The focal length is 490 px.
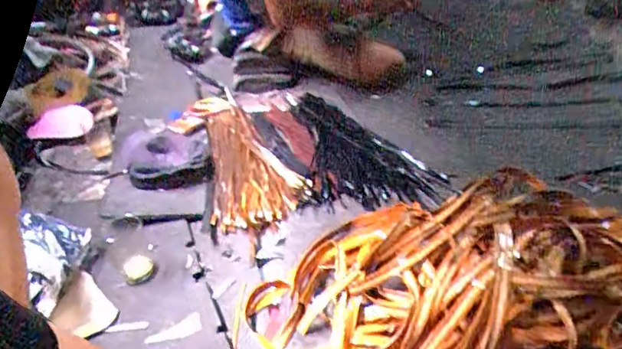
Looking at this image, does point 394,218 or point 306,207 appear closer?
point 394,218

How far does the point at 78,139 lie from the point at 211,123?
33.8cm

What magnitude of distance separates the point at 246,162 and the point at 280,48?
0.48 m

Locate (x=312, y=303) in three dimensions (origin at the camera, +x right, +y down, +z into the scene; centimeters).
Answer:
(0.3, 18.4, 69.9)

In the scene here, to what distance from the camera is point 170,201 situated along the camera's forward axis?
103.0 centimetres

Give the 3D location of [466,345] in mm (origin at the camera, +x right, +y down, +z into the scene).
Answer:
(181, 200, 573)

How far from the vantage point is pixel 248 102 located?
1510mm

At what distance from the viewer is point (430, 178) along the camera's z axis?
0.89 m

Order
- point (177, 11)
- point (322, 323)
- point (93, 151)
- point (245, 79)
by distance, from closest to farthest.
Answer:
point (322, 323), point (93, 151), point (245, 79), point (177, 11)

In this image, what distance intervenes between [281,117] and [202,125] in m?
0.22

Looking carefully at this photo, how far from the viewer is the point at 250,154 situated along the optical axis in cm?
114.4

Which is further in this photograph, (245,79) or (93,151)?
(245,79)

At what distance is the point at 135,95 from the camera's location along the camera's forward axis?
164.3cm

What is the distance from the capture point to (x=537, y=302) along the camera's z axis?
23.62 inches

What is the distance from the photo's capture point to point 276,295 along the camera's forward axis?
2.448 feet

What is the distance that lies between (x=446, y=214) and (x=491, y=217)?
0.254 ft

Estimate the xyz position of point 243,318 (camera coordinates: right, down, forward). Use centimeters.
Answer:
(-9.9, 21.1, 71.7)

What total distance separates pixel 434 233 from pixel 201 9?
5.477ft

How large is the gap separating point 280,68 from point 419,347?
3.504ft

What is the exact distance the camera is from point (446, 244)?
0.70m

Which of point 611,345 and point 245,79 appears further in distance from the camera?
point 245,79

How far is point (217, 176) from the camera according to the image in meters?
1.10

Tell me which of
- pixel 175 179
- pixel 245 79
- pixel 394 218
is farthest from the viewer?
pixel 245 79
